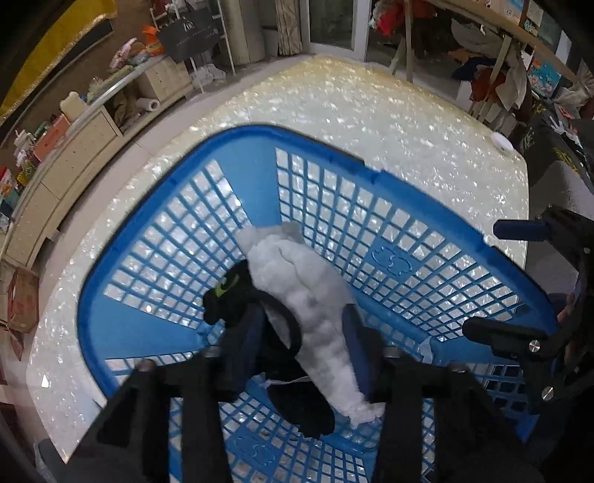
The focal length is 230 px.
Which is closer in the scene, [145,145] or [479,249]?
[479,249]

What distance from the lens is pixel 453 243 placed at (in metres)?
0.10

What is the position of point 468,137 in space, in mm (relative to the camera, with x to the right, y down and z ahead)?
(333, -219, 318)

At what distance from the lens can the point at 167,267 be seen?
13.7 centimetres

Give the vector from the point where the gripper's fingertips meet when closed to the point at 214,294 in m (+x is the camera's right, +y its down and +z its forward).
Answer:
(-0.063, -0.001, 0.026)

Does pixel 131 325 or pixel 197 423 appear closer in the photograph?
pixel 197 423

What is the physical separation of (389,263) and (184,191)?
141 millimetres

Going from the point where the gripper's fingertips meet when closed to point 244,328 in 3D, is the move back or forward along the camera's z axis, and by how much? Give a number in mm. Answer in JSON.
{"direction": "back", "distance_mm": 36}

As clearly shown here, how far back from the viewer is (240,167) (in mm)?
141

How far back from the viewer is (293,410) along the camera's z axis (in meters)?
0.12

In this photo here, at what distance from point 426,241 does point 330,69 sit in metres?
0.51

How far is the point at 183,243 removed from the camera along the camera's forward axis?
0.14m

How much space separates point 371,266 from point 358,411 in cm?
10.5

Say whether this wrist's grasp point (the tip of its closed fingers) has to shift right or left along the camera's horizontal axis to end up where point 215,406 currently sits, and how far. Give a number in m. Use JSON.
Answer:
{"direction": "left", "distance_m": 0.026}

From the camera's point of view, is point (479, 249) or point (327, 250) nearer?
point (479, 249)

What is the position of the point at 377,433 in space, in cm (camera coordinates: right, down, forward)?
(7.3, 17.4, 15.2)

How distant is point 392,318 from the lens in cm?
19.6

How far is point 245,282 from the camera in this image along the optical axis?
0.468 ft

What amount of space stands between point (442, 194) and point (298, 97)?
0.30 metres

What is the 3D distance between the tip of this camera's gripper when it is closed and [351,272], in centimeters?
7.5

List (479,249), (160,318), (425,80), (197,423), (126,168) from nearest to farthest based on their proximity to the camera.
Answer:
(197,423)
(479,249)
(160,318)
(126,168)
(425,80)

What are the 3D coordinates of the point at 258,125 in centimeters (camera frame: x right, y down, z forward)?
(-2.6, -7.6, 12.5)

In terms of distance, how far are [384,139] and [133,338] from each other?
37.9cm

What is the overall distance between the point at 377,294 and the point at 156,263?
0.580 feet

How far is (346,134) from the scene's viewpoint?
0.31 metres

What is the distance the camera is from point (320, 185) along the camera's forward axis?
0.13 m

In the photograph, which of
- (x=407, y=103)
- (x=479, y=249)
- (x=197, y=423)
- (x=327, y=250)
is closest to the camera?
(x=197, y=423)
